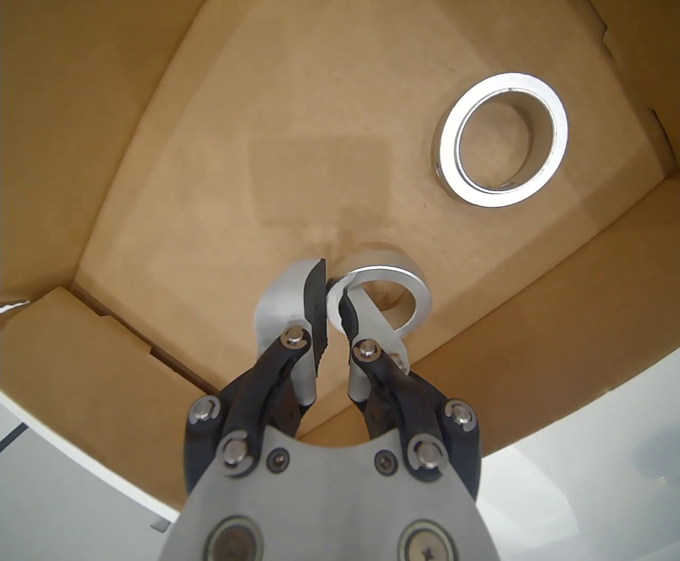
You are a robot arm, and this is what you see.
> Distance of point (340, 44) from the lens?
approximately 100 millimeters
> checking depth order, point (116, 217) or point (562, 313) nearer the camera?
point (562, 313)
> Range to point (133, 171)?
approximately 132 millimeters
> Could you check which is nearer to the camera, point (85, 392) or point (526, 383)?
point (526, 383)
